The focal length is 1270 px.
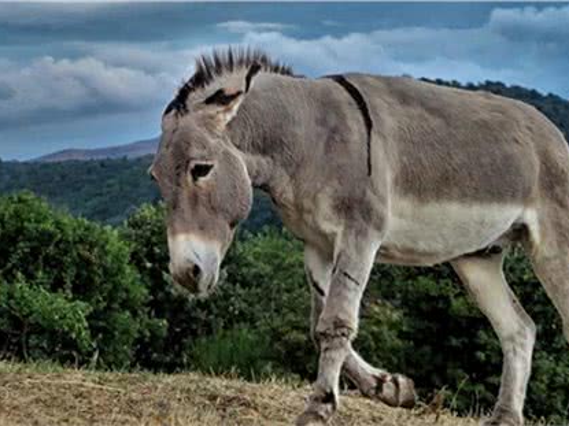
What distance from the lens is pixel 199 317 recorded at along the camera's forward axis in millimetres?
30082

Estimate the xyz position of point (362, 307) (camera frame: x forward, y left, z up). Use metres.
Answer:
(28.87, -1.78, -2.15)

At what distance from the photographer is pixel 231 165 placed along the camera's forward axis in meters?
8.02

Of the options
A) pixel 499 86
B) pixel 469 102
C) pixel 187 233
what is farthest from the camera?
pixel 499 86

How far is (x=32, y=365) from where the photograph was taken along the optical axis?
471 inches

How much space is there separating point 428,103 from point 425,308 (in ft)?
53.9

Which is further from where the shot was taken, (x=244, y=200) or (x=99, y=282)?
(x=99, y=282)

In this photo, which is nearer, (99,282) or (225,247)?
(225,247)

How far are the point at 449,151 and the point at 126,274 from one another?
17218 mm

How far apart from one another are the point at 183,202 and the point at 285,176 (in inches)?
34.3

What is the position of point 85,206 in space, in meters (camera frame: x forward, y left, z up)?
(56.80, 8.84, 0.30)

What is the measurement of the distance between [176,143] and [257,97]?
80cm

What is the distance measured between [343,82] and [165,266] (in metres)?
20.9

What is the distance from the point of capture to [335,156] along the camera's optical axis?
8.39m

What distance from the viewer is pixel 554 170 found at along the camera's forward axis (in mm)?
9984

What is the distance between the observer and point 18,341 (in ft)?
74.9

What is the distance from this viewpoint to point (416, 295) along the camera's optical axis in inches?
998

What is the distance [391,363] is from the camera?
26.4 metres

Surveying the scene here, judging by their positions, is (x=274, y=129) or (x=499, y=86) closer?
(x=274, y=129)

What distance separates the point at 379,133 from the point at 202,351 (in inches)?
731

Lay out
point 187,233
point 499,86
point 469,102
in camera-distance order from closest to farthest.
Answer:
point 187,233 < point 469,102 < point 499,86

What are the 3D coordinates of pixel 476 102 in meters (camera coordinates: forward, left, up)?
(9.92, -1.50, 0.87)

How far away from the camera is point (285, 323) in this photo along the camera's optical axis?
27619mm
